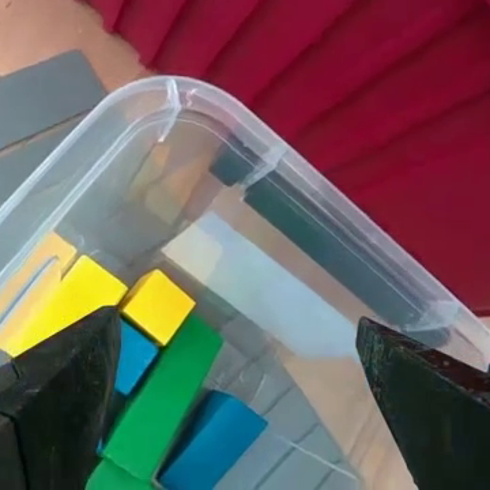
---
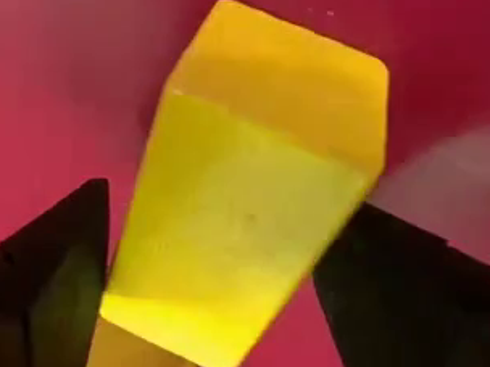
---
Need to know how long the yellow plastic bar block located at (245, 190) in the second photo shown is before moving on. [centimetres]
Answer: ~6.4 cm
